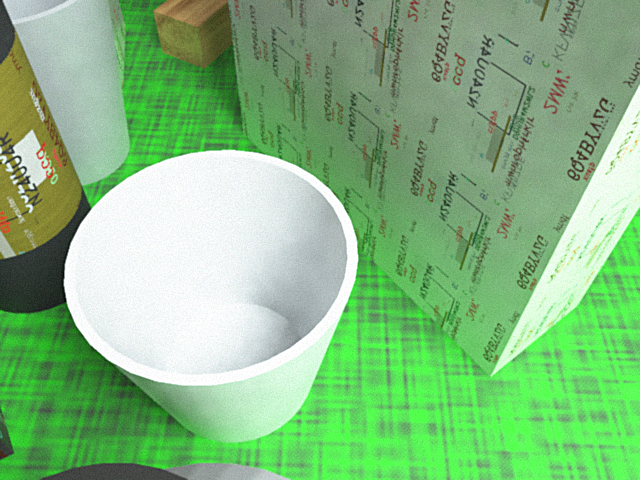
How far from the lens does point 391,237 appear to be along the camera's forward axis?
0.27 metres

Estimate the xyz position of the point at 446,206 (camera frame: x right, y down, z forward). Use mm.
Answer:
(45, -12, 223)

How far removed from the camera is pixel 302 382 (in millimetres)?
208

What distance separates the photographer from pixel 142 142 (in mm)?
342

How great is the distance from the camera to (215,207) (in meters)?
0.24

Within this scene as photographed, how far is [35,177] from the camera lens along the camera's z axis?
228 millimetres

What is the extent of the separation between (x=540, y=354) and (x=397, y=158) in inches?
4.20

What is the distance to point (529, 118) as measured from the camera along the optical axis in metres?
0.17

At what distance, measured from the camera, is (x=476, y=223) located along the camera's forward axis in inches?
8.42

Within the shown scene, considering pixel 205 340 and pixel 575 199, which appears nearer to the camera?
pixel 575 199

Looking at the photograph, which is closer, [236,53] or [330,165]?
[330,165]

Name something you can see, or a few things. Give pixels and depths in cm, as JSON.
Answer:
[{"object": "cup", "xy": [215, 286], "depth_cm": 26.4}]

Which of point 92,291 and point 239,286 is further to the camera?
point 239,286

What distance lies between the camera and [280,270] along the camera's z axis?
0.830 ft

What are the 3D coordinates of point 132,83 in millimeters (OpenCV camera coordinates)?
(-113, -94, 373)

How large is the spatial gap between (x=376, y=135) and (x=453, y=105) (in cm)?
4.8

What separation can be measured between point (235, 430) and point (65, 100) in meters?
0.16

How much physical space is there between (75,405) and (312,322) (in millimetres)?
100
